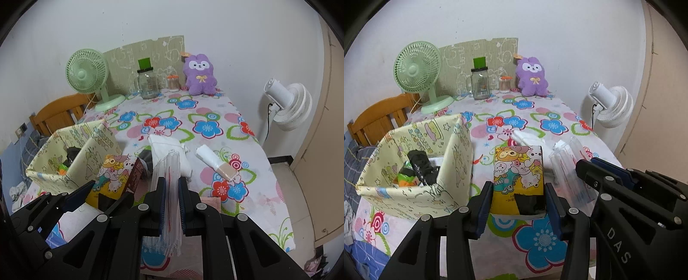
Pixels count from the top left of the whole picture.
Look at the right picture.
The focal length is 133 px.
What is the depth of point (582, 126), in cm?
36.8
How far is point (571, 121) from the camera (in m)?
0.384
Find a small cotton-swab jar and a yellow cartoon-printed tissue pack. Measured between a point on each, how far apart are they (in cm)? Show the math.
Small cotton-swab jar: at (505, 84), depth ≈ 56.0 cm
Yellow cartoon-printed tissue pack: at (518, 172), depth ≈ 11.8 cm
Difference across the image ≈ 33.0 cm
Depth difference = 56.0 - 11.8 = 44.2 cm
Total distance = √(difference across the image² + depth difference²) = √(33.0² + 44.2²) = 55.2 cm
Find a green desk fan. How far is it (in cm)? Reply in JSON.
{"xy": [417, 71], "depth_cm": 30.5}
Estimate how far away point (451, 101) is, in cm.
52.9
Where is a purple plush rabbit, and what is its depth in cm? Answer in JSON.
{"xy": [532, 75], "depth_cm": 51.1}
